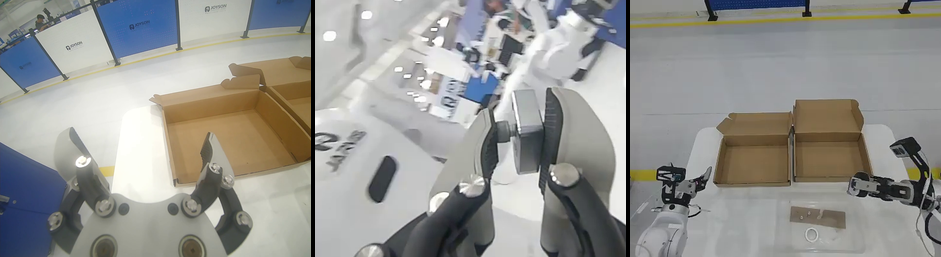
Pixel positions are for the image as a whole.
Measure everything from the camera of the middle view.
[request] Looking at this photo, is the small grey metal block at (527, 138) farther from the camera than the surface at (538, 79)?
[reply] Nope
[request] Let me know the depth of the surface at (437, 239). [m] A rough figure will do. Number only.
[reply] 0.08
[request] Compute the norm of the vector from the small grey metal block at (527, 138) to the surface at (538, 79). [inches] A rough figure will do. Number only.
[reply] 21
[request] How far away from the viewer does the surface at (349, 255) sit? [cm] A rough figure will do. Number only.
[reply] 29
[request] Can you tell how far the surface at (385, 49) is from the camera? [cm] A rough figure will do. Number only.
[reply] 623
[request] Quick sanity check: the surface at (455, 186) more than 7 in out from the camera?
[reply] Nope
